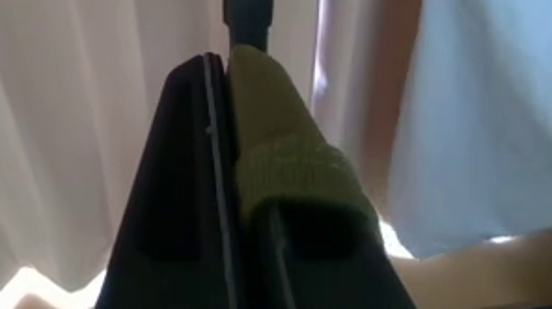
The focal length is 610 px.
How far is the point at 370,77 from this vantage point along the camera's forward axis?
2.384 feet

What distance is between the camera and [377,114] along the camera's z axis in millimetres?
771

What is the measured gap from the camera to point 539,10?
0.522 meters

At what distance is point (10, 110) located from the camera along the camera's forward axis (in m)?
0.649

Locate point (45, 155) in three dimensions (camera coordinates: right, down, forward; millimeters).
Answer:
(-281, 2, 717)

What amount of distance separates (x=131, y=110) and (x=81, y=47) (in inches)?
4.83

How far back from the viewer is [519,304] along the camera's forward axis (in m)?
1.119

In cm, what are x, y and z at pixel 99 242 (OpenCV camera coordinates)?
(-26.7, 13.4, 91.0)

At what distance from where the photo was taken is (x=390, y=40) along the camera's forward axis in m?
0.687

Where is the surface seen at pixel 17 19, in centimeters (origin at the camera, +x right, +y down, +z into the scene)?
(-25.1, -13.1, 55.9)

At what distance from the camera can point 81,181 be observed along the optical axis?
2.525 feet

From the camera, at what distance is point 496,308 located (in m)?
1.117

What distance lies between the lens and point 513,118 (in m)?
0.587

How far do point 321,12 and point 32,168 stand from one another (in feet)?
1.309
